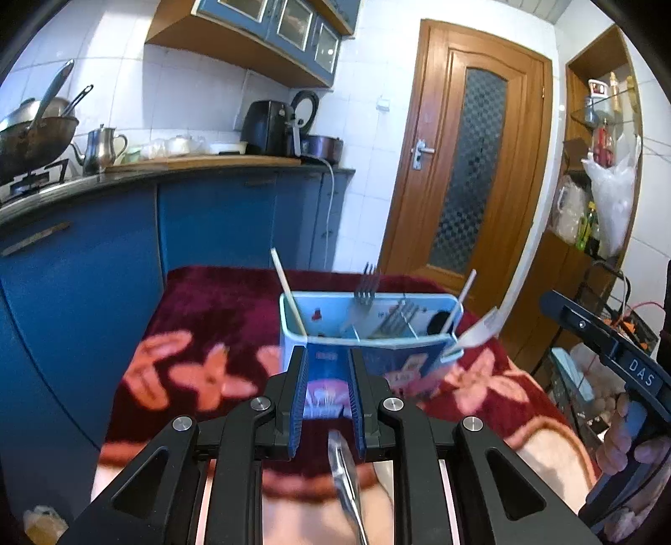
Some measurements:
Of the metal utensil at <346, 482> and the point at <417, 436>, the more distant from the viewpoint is the metal utensil at <346, 482>.
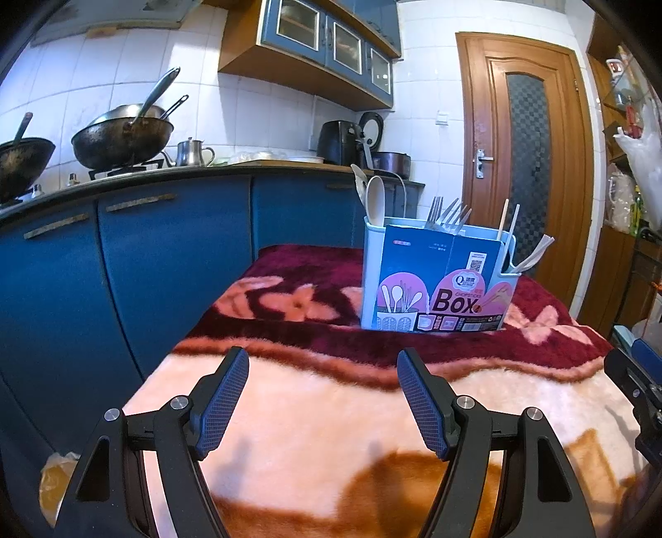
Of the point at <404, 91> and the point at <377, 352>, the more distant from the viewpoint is the point at <404, 91>.
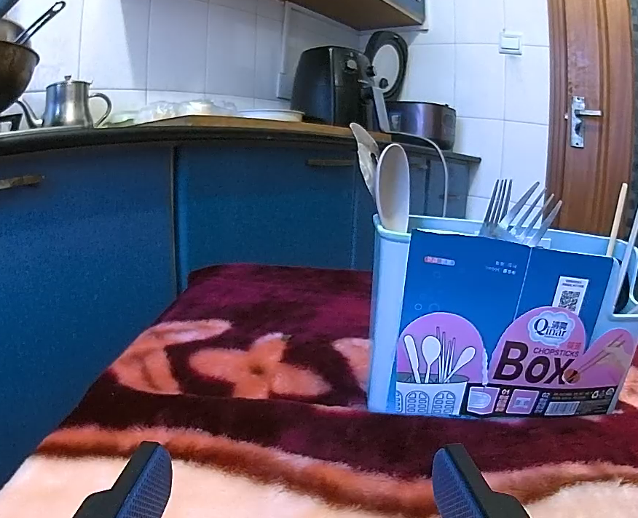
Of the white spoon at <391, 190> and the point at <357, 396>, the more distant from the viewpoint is the point at <357, 396>.
